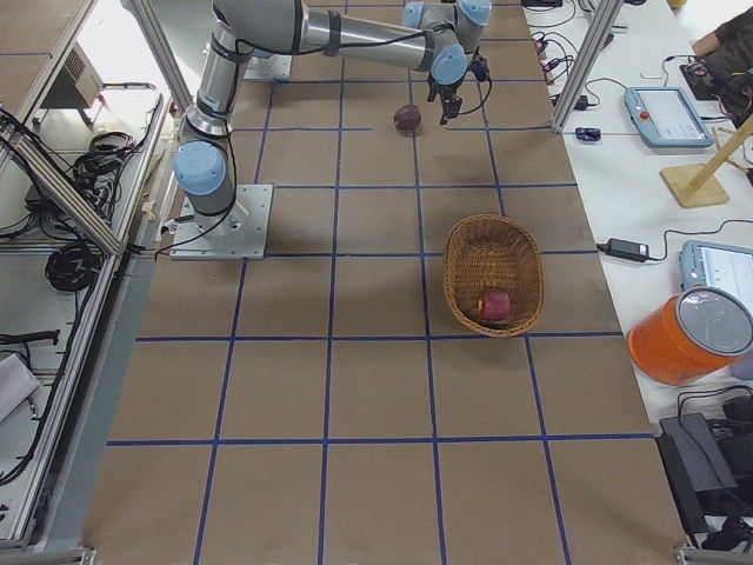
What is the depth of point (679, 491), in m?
0.889
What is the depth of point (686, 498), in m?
0.885
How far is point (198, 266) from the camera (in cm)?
115.8
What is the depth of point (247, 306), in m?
1.107
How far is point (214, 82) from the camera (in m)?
0.995
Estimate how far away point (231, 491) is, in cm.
89.8
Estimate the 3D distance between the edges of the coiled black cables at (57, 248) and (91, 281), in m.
0.239
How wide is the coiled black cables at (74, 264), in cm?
22.2
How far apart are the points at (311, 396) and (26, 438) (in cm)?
129.1
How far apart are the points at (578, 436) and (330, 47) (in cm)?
95.1
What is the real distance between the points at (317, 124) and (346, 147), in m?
0.148
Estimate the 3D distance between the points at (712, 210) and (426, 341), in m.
1.030
